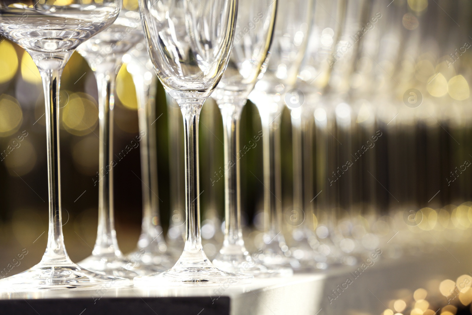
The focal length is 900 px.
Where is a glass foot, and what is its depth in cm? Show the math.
Position in the image: (192, 277)
Opposite edges: (134, 278), (252, 276)
Apparent size = sqrt((252 - 134)^2 + (278 - 276)^2) = 118 px
Physical size ≈ 6.0 cm
Distance from the camera = focal length * physical size / apparent size = 900 * 6.0 / 118 = 45.8 cm
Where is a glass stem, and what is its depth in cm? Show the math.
Position in the image: (54, 166)
Opposite edges: (51, 69), (55, 263)
Apparent size = sqrt((55 - 51)^2 + (263 - 69)^2) = 194 px
Physical size ≈ 10.2 cm
Distance from the camera = focal length * physical size / apparent size = 900 * 10.2 / 194 = 47.3 cm
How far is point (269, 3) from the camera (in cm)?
51.5
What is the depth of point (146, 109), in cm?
62.8
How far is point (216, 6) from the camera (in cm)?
44.7
